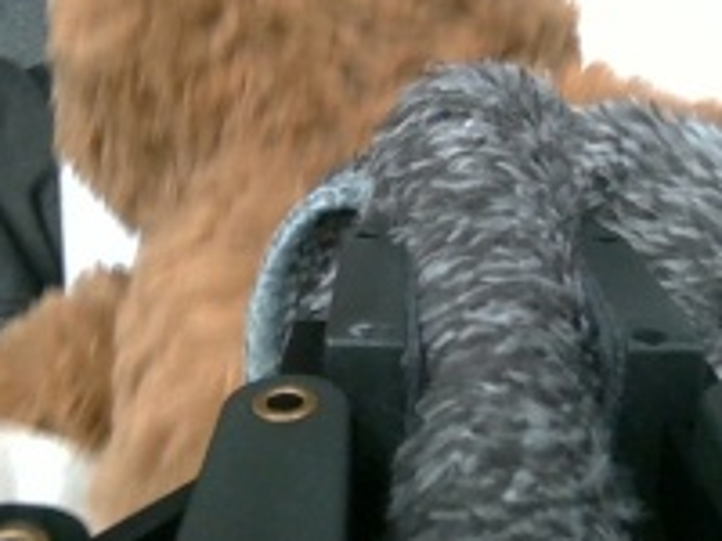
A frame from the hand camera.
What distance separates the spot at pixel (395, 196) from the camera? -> 0.106 metres
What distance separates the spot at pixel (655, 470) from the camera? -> 0.077 metres
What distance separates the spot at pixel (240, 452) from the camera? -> 0.066 metres
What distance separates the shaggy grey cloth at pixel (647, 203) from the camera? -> 0.121 metres
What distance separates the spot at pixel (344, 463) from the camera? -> 0.065 metres
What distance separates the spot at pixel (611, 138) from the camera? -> 0.134 metres
